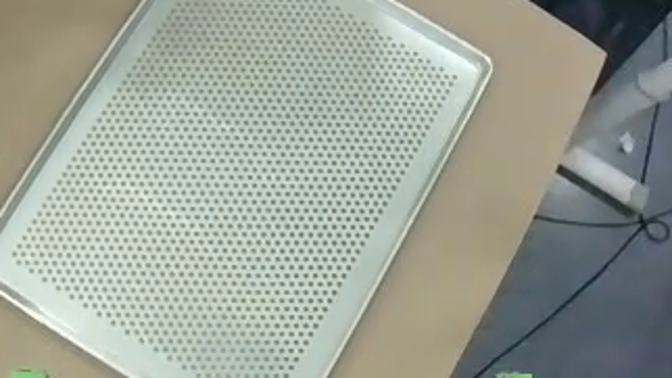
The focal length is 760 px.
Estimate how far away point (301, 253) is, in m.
0.64
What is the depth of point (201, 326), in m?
0.62
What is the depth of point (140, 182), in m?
0.64
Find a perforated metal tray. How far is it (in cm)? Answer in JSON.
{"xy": [211, 214], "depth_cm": 64.3}
